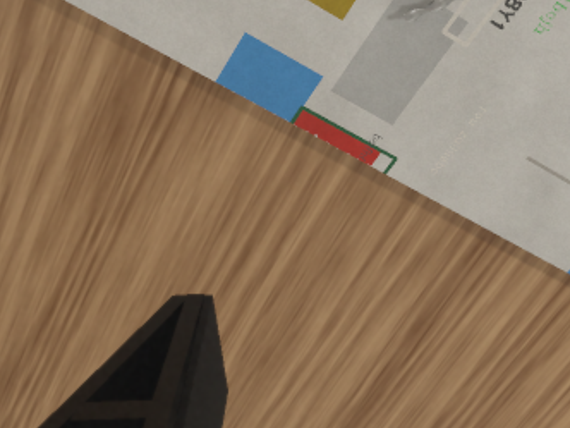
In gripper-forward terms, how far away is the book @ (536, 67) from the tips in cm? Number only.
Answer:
15.0
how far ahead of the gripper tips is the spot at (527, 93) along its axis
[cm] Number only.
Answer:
15.0
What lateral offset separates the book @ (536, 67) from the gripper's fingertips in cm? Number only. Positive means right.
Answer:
+4.7
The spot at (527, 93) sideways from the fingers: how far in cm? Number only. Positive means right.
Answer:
+4.5
